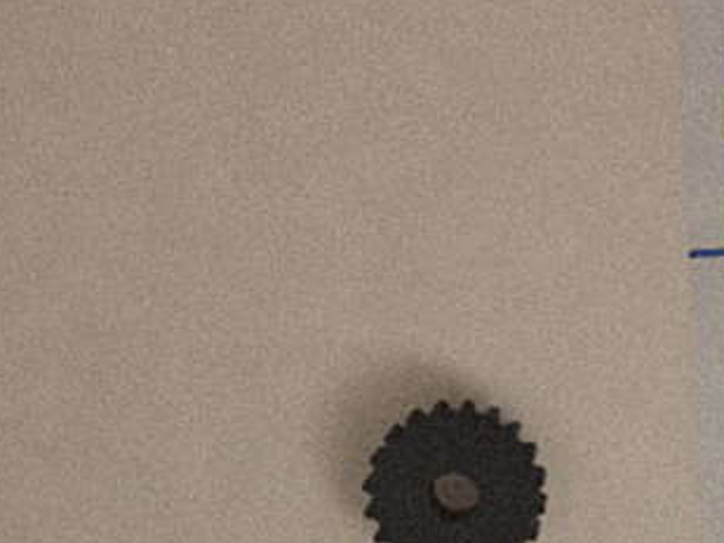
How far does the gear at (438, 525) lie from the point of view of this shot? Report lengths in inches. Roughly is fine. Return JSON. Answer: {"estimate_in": 11}
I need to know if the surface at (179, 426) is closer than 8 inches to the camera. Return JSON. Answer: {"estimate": false}
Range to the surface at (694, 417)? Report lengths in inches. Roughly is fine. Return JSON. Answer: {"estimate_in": 10}
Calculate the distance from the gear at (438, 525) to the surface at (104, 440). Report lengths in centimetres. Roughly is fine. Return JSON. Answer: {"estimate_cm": 8}
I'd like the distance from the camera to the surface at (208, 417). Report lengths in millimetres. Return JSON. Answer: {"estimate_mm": 290}
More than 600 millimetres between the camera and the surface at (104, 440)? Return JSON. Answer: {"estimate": false}
